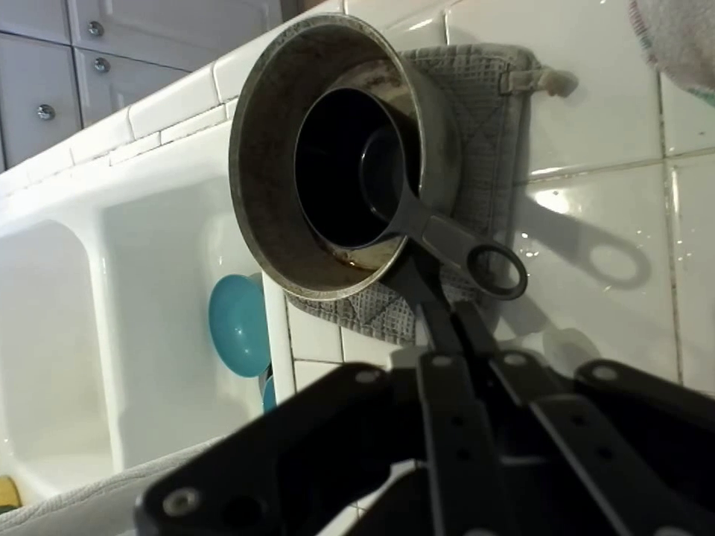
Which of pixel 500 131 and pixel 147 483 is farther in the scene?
pixel 500 131

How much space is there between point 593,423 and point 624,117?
22.0cm

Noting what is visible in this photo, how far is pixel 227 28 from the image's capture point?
4.958 ft

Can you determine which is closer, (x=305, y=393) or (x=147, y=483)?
(x=305, y=393)

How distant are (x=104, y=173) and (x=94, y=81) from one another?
2.263 ft

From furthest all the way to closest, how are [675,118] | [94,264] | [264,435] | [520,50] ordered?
1. [94,264]
2. [520,50]
3. [675,118]
4. [264,435]

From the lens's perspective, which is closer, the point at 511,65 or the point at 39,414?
the point at 511,65

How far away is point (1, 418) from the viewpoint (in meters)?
1.032

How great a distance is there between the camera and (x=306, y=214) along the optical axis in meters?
0.344

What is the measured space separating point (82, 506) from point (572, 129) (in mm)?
302

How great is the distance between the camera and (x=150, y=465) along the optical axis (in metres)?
0.292

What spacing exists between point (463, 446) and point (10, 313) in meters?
1.136

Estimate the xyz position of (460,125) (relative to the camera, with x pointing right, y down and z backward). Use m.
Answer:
(0.061, -0.084, -0.322)

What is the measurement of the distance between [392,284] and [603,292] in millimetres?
111

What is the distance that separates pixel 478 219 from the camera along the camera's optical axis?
0.320 m

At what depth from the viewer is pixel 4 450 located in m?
1.040

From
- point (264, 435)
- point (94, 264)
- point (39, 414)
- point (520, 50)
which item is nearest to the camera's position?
point (264, 435)

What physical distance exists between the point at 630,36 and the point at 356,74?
16.7 centimetres

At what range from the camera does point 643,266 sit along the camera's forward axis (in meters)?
0.272

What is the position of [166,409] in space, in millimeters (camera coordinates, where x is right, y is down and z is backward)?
(-281, 208, -799)

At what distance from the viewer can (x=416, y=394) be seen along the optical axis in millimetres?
122

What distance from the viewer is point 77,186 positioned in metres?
0.729

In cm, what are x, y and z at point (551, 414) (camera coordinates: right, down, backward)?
(3.5, 2.7, -10.0)
